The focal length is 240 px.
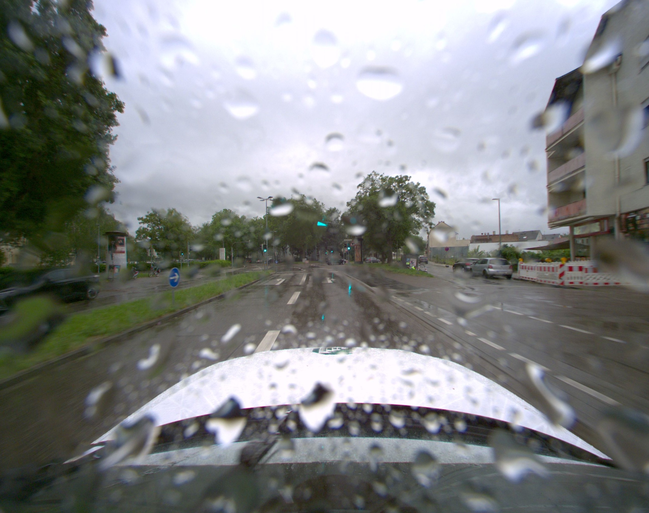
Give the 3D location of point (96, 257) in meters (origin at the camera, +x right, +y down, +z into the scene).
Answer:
(-36.70, 0.30, 38.37)

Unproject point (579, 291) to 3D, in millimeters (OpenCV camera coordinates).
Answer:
(9764, 1415, 9457)

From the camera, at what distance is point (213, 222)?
77791 mm

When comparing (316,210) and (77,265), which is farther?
(316,210)

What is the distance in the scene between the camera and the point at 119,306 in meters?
6.98

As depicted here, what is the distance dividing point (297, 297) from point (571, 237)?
900 inches

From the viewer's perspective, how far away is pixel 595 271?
37.7 feet

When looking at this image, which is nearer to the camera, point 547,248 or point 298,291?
point 298,291

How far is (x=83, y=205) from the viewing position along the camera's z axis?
14.4 m

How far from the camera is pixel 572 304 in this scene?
6871mm

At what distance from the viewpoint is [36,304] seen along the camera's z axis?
29.6ft

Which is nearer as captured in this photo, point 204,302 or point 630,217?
point 204,302

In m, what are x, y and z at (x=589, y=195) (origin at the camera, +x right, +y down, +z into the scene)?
(15.33, -3.46, 14.27)

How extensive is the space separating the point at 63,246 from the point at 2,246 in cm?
814

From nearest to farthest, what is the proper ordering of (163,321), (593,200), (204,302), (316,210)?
1. (163,321)
2. (204,302)
3. (593,200)
4. (316,210)

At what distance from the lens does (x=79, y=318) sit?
226 inches

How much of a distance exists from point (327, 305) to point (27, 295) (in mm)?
10895

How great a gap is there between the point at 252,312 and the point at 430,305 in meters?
5.11

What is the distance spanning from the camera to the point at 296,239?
70.2m

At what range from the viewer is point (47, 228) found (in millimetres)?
13123

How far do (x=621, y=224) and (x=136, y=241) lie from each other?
52.8 meters

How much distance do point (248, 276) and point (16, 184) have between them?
38.8ft

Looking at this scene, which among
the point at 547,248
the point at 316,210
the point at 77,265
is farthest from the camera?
the point at 316,210
